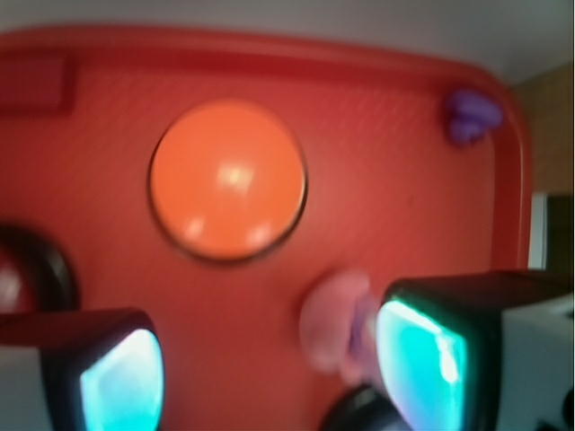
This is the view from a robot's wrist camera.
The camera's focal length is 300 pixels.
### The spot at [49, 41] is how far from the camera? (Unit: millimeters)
146 millimeters

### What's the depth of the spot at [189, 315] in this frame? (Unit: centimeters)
16.9 centimeters

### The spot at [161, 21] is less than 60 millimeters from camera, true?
no

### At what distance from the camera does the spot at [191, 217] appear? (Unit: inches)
5.4 inches

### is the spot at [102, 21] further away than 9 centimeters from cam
yes

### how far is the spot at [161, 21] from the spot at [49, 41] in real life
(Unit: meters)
0.062 meters

